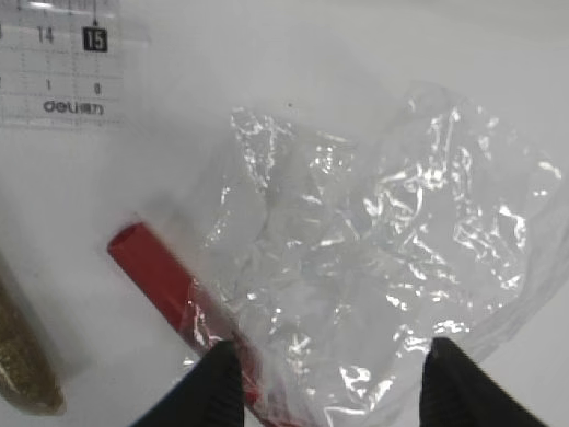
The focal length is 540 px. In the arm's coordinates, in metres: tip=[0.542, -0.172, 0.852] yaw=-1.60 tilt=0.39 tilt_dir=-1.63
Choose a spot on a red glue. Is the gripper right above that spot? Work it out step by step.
Red glue: pixel (159, 269)
Spot straight below the gripper: (252, 241)
Offset right in the image ≈ -0.030 m
Offset up in the image ≈ 0.001 m
Image right, in the arm's axes = (cos(yaw), sin(yaw)) = (cos(-1.60), sin(-1.60)) = (-0.029, -1.000)
Image up, in the arm's axes = (-sin(yaw), cos(yaw)) = (1.000, -0.029)
Move = offset right * image right + offset up * image up = -0.030 * (-0.029, -1.000) + 0.001 * (1.000, -0.029) = (0.002, 0.030) m
New position = tip + move = (0.542, -0.172) + (0.002, 0.030) = (0.544, -0.142) m
Length of the move = sqrt(0.002^2 + 0.030^2) = 0.030 m
Lined up (within 0.02 m)? 0.030 >= 0.02, so no
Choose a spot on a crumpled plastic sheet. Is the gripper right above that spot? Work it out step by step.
Crumpled plastic sheet: pixel (390, 251)
Spot straight below the gripper: (252, 241)
Offset right in the image ≈ 0.048 m
Offset up in the image ≈ -0.011 m
Image right, in the arm's axes = (cos(yaw), sin(yaw)) = (cos(-1.60), sin(-1.60)) = (-0.029, -1.000)
Image up, in the arm's axes = (-sin(yaw), cos(yaw)) = (1.000, -0.029)
Move = offset right * image right + offset up * image up = 0.048 * (-0.029, -1.000) + (-0.011) * (1.000, -0.029) = (-0.012, -0.048) m
New position = tip + move = (0.542, -0.172) + (-0.012, -0.048) = (0.530, -0.220) m
Length of the move = sqrt((-0.012)^2 + (-0.048)^2) = 0.049 m
Lined up (within 0.02 m)? 0.049 >= 0.02, so no
